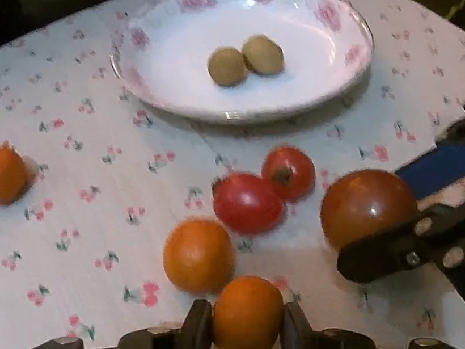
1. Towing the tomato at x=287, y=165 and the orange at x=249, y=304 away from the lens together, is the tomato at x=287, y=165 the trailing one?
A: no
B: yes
A
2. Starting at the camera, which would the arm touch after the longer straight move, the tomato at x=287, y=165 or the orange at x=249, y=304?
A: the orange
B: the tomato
B
